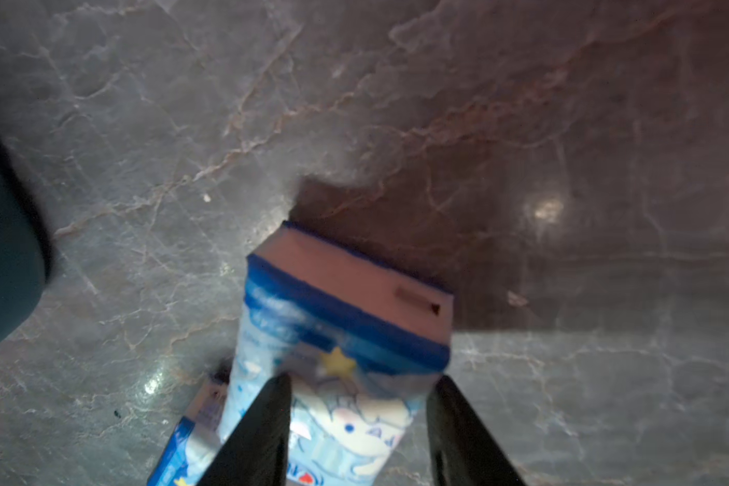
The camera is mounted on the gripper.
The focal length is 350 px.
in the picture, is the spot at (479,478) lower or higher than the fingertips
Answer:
lower
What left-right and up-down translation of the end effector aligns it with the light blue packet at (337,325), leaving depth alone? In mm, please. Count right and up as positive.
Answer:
(-4, 26)
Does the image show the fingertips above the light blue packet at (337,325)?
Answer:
no
